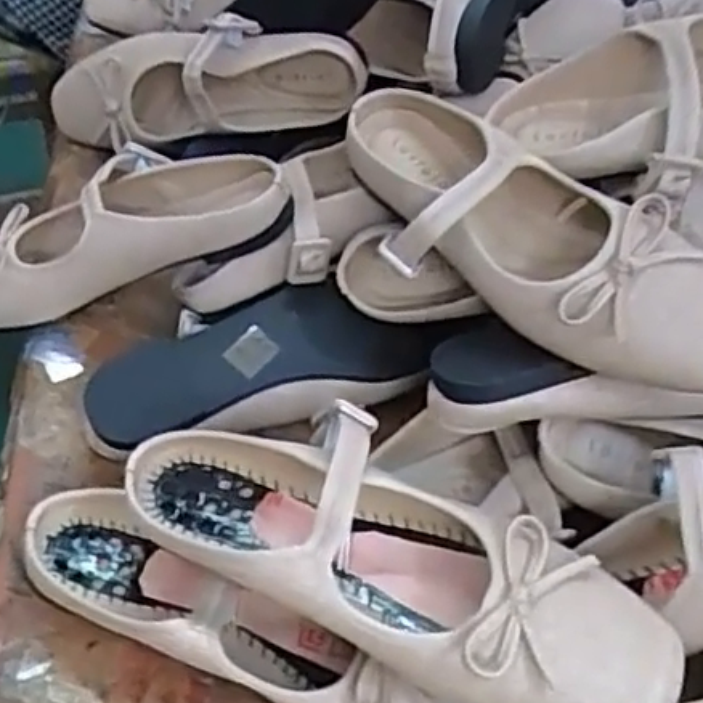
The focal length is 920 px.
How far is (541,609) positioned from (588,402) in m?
0.12

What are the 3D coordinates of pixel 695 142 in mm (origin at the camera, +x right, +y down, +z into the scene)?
(168, -103, 457)

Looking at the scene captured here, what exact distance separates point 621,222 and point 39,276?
13.44 inches

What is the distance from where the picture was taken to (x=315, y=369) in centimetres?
53.5

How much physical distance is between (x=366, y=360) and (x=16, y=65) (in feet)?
2.81

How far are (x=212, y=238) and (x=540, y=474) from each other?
0.738 feet

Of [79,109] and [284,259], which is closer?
[284,259]

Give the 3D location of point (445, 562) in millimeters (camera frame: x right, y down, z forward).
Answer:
(43, 97, 437)

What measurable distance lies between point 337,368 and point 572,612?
0.21 metres

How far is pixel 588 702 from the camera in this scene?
364 mm

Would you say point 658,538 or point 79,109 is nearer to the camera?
point 658,538

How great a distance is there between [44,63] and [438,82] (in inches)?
31.15

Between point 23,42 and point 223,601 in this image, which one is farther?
point 23,42

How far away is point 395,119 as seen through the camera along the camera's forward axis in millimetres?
534

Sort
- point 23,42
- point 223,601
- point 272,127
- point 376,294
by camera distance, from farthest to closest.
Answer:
1. point 23,42
2. point 272,127
3. point 376,294
4. point 223,601

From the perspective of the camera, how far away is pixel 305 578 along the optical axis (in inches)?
15.03

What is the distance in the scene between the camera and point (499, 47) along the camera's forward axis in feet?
1.93

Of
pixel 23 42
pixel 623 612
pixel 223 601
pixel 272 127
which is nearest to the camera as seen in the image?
pixel 623 612

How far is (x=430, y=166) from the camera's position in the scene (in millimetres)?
525

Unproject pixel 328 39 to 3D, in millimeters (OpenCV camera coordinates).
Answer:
(-17, -222, 640)

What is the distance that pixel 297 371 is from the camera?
0.53 m

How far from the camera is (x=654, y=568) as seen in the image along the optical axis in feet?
1.52

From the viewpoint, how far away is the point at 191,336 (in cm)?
54.3
